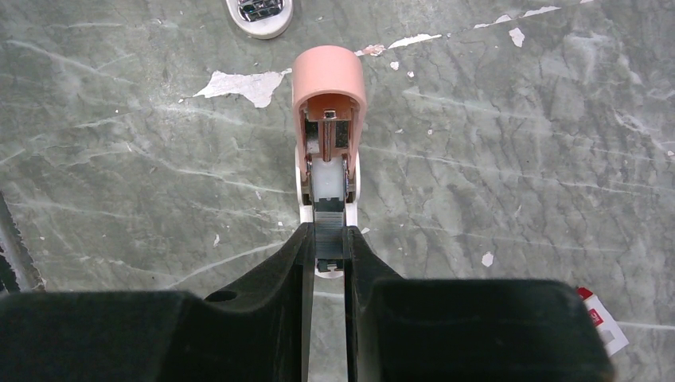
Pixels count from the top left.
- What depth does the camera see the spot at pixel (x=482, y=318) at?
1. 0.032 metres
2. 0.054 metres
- 1
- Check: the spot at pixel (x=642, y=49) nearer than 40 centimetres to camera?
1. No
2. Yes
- 2
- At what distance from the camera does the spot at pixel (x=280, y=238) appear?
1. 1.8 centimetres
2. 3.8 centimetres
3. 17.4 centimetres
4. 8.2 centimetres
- 3
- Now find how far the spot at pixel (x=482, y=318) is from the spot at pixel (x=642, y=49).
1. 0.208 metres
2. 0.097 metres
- 1
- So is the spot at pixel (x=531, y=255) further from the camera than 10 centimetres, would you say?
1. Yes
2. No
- 1
